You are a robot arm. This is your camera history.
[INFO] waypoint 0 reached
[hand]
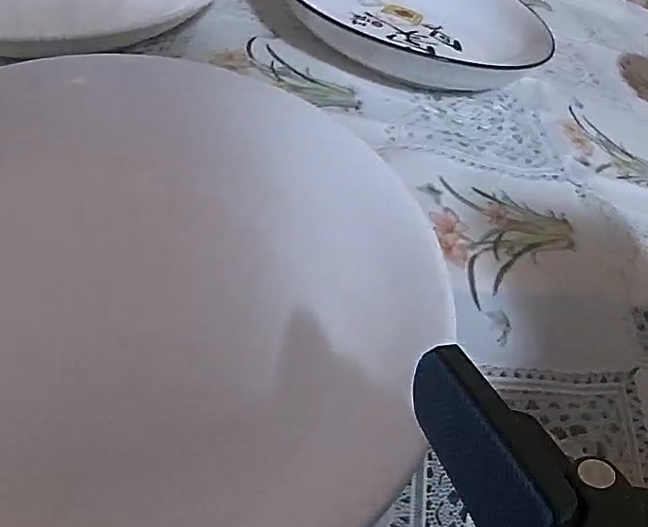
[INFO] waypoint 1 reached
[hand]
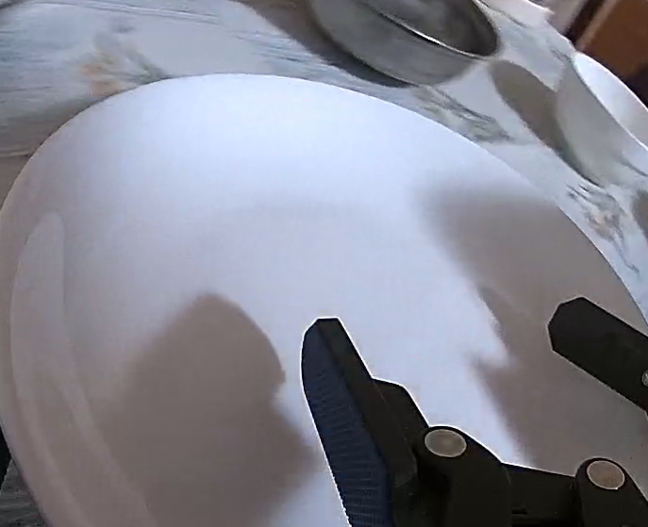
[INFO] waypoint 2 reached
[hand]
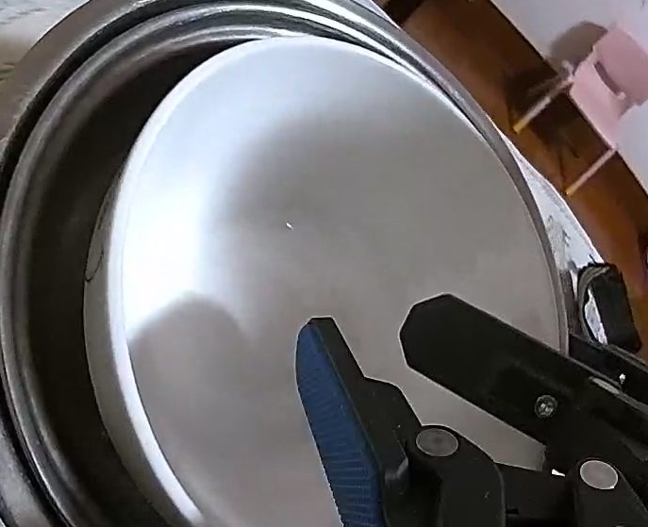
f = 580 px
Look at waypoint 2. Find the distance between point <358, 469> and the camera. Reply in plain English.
Measured from the camera, point <358, 469> is 3.4 in away.
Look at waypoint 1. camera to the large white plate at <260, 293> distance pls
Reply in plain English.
The large white plate at <260, 293> has a depth from the camera of 6.3 in.
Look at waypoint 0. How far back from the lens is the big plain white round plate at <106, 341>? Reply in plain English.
The range from the camera to the big plain white round plate at <106, 341> is 6.4 in.
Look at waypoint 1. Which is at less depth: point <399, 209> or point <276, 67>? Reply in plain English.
Point <399, 209> and point <276, 67> differ in depth, and the closer of them is point <399, 209>.
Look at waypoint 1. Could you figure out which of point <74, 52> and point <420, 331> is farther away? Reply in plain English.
For point <74, 52> versus point <420, 331>, the deeper object is point <74, 52>.
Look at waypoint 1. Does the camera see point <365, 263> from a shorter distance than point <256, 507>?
Nope
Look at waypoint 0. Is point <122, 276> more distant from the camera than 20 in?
Nope
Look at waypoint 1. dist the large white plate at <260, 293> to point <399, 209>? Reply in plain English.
Going straight from the large white plate at <260, 293> to point <399, 209> covers 2.8 in.
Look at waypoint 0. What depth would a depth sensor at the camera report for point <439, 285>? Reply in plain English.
Point <439, 285> is at a depth of 6.7 in.
